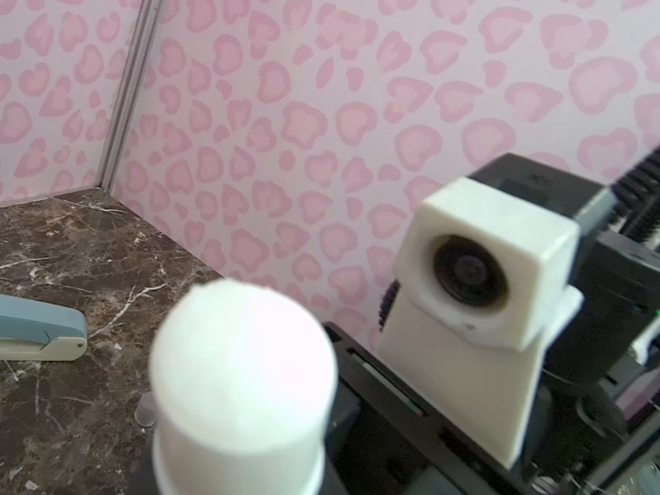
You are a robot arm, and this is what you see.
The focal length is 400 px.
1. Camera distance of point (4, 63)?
around 19.8 inches
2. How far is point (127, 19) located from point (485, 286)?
around 33.0 inches
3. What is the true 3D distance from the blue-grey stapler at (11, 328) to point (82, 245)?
around 10.4 inches
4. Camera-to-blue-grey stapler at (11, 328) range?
around 15.0 inches
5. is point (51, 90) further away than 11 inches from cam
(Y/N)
Y
